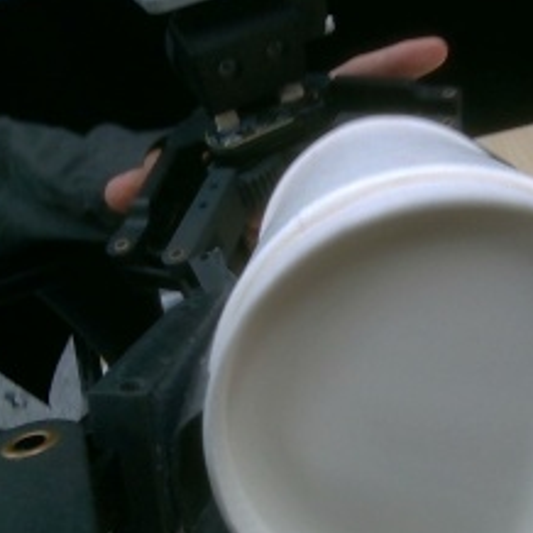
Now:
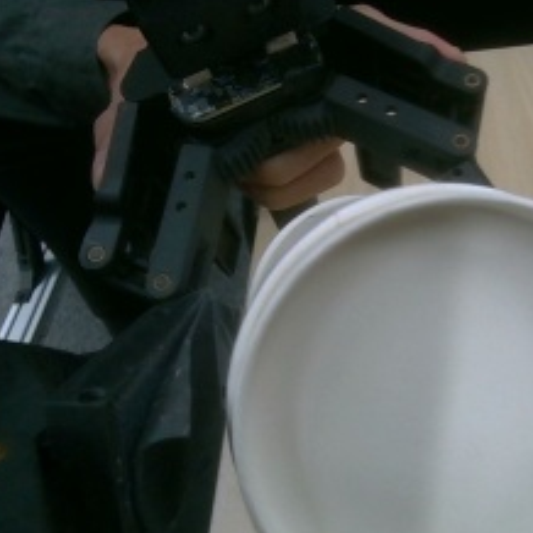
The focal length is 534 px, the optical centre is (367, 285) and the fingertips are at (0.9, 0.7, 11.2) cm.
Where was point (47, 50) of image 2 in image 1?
[102, 176]
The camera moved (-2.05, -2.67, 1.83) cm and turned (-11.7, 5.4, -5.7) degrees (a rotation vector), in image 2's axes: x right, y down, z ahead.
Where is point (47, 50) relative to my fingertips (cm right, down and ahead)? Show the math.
Match in image 1: (102, 176)
Lens distortion: small
With the camera's turn undone = (102, 176) rotated by (11.7, -5.4, 5.7) degrees = (33, 13)
Parallax in y = 13 - 50 = -37 px
Pixels from centre = 13 - 285 = -272 px
Depth = (focal length * move down - pixels from centre * move ahead) / parallax = (534 * (-2.67) - (-272) * 1.83) / (-37) = (-1425.78 - (-497.76)) / (-37) = -928.02 / (-37) = 25.1 cm
Right of the camera: about -15.2 cm
Down from the camera: about -11.3 cm
From the fingertips = (right, down, depth) - fingertips = (-15.2, -11.3, 25.1) - (0.9, 0.7, 11.2) = (-16.1, -12.0, 13.9) cm
If I closed now, would that point be between the fingertips? no
